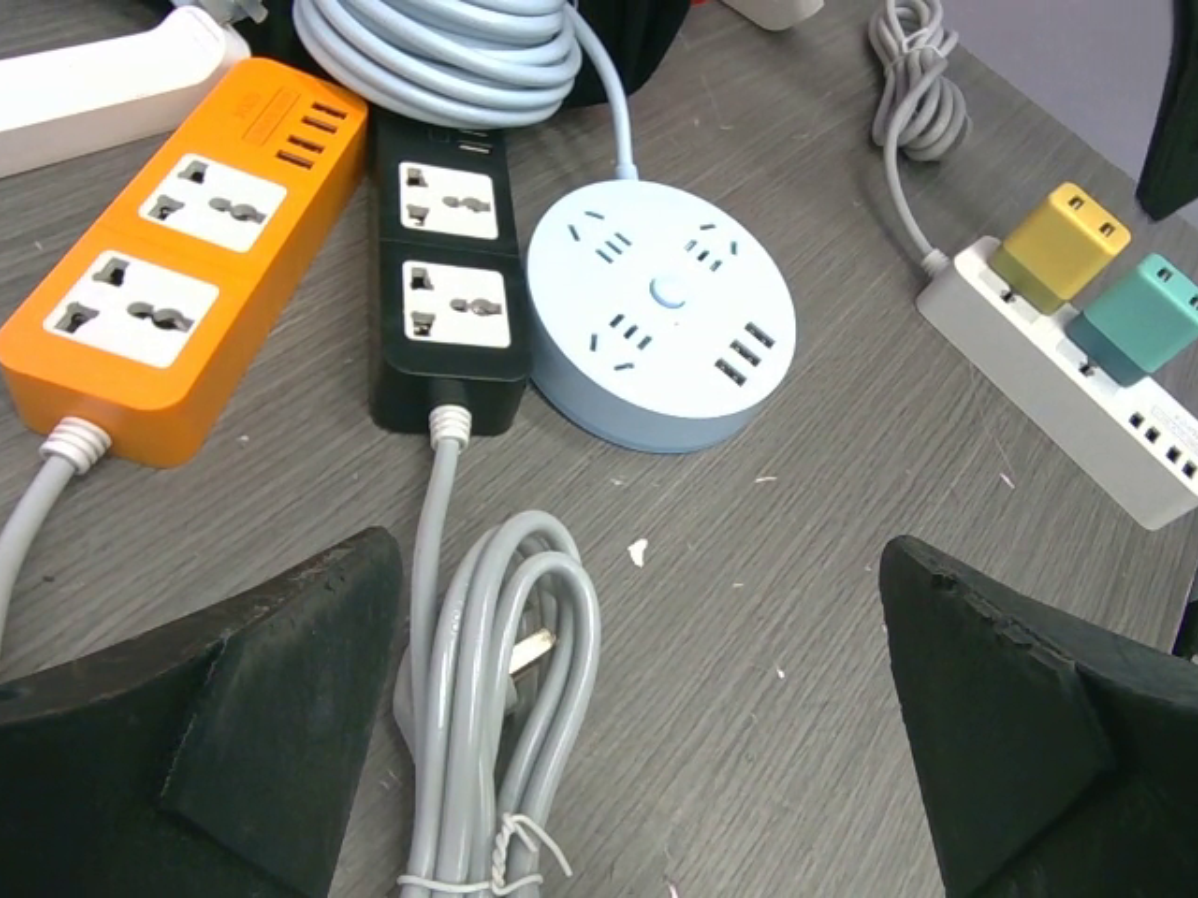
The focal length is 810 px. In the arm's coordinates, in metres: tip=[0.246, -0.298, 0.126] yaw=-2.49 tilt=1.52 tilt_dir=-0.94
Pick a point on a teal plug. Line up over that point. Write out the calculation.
Teal plug: pixel (1152, 313)
Going straight down, the gripper lands at: (545, 697)
Offset right in the picture ≈ 0.247 m
Offset up in the picture ≈ 0.185 m
Picture right, in the arm's axes = (cos(yaw), sin(yaw)) = (cos(-2.49), sin(-2.49)) = (-0.795, -0.606)
Picture up, in the arm's axes = (-sin(yaw), cos(yaw)) = (0.606, -0.795)
Move = offset right · picture right + offset up · picture up = 0.247 · (-0.795, -0.606) + 0.185 · (0.606, -0.795) = (-0.084, -0.297) m
Goal = tip + move = (0.246, -0.298) + (-0.084, -0.297) = (0.162, -0.595) m
Distance to move = √((-0.084)² + (-0.297)²) = 0.309 m
Lined up already (within 0.02 m)? 0.309 ≥ 0.02, so no
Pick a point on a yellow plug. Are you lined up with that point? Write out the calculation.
Yellow plug: pixel (1069, 238)
Going straight down, the gripper lands at: (545, 697)
Offset right in the picture ≈ 0.209 m
Offset up in the picture ≈ 0.215 m
Picture right, in the arm's axes = (cos(yaw), sin(yaw)) = (cos(-2.49), sin(-2.49)) = (-0.795, -0.606)
Picture up, in the arm's axes = (-sin(yaw), cos(yaw)) = (0.606, -0.795)
Move = offset right · picture right + offset up · picture up = 0.209 · (-0.795, -0.606) + 0.215 · (0.606, -0.795) = (-0.036, -0.298) m
Goal = tip + move = (0.246, -0.298) + (-0.036, -0.298) = (0.210, -0.596) m
Distance to move = √((-0.036)² + (-0.298)²) = 0.300 m
Lined up (within 0.02 m)? 0.300 ≥ 0.02, so no
